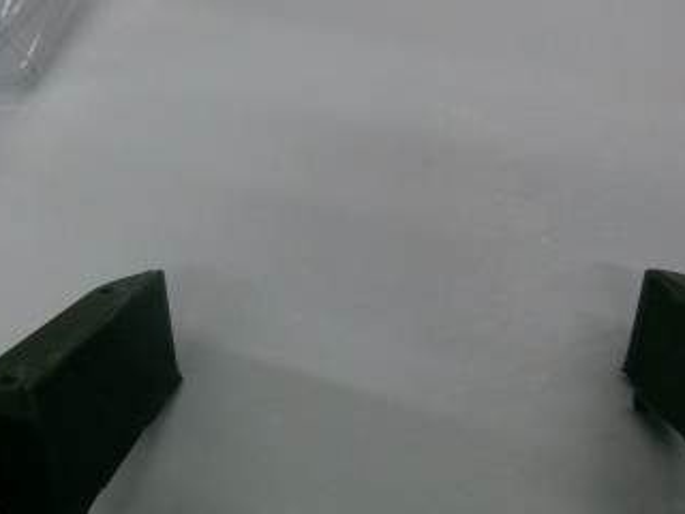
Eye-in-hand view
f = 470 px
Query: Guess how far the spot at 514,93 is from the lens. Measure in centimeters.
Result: I'd estimate 13.0 cm.
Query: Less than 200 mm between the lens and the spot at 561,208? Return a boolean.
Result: true
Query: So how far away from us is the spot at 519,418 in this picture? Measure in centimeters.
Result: 9.4 cm, roughly.
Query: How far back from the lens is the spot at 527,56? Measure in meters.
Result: About 0.136 m from the camera.
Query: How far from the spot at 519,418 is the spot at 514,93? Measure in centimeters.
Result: It's about 8.8 cm.
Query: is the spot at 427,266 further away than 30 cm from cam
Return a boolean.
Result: false
